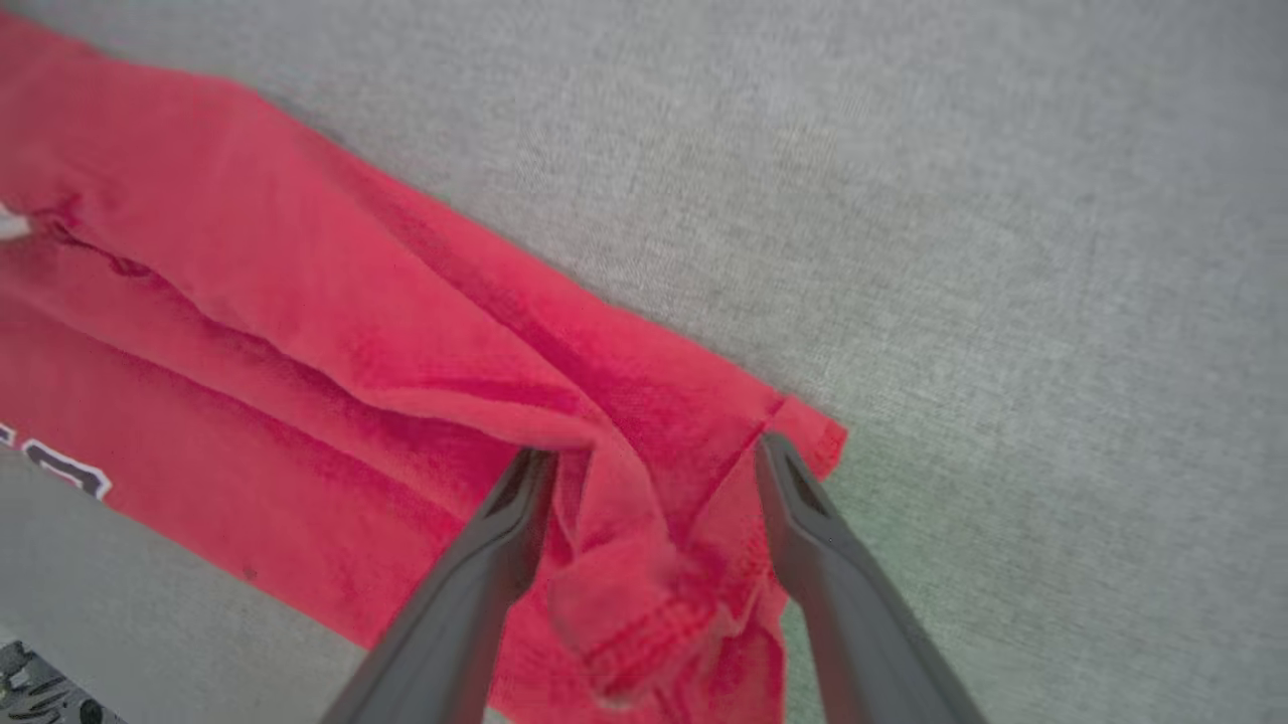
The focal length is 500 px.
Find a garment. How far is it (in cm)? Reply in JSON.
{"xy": [293, 353], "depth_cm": 13.2}
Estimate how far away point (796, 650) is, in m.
0.133
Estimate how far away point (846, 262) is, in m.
0.142
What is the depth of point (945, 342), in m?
0.138
